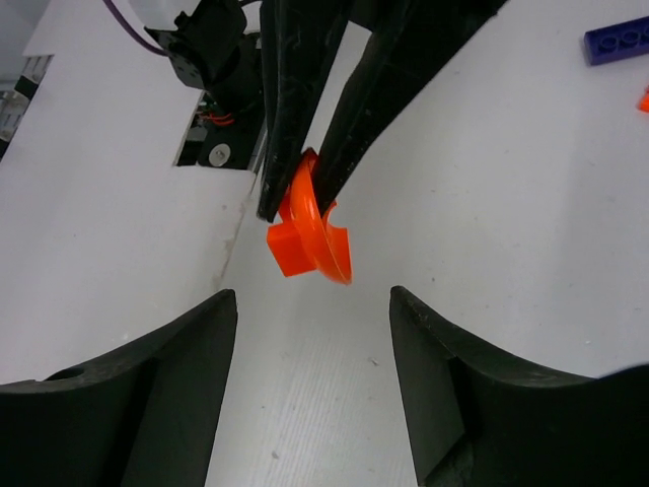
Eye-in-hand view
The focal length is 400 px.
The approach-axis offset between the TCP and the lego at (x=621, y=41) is 27.5 centimetres.
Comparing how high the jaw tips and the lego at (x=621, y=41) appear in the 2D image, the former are lower.
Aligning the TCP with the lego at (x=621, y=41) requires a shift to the right.
